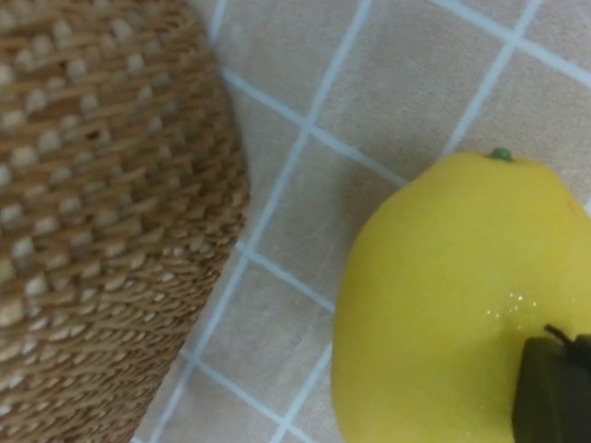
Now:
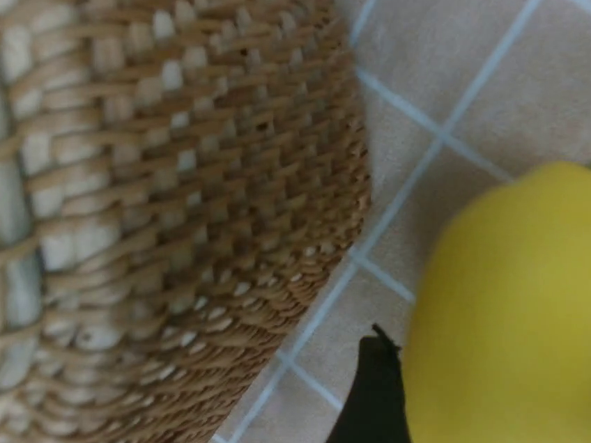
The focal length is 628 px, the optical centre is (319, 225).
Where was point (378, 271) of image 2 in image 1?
[265, 263]
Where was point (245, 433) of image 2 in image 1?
[163, 434]
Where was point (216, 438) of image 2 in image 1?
[135, 441]
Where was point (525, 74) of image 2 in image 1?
[374, 61]
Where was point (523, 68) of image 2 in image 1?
[370, 56]
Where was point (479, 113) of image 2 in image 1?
[337, 103]
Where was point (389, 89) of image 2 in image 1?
[252, 86]
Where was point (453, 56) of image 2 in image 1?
[306, 50]
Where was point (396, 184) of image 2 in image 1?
[270, 178]
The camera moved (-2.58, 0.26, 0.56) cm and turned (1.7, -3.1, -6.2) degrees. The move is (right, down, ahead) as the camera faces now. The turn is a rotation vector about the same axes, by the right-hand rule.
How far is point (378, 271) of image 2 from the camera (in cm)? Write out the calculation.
Match in image 1: (265, 263)
Lens distortion: small
Corrected for the turn = (265, 263) rotated by (-1.7, 3.1, 6.2) degrees = (294, 277)
Parallax in x = 294 − 378 = -84 px
Pixels from centre = 294 − 319 = -25 px
Depth = (focal length × move right − pixels from centre × move ahead) ÷ parallax = (628 × (-2.58) − (-25) × 0.56) ÷ (-84) = (-1620.24 − (-14)) ÷ (-84) = -1606.24 ÷ (-84) = 19.1 cm
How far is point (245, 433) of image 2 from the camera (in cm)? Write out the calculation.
Match in image 1: (163, 434)
Lens distortion: small
Corrected for the turn = (163, 434) rotated by (-1.7, 3.1, 6.2) degrees = (175, 436)
Parallax in x = 175 − 245 = -70 px
Pixels from centre = 175 − 319 = -144 px
Depth = (focal length × move right − pixels from centre × move ahead) ÷ parallax = (628 × (-2.58) − (-144) × 0.56) ÷ (-70) = (-1620.24 − (-80.64)) ÷ (-70) = -1539.6 ÷ (-70) = 22.0 cm
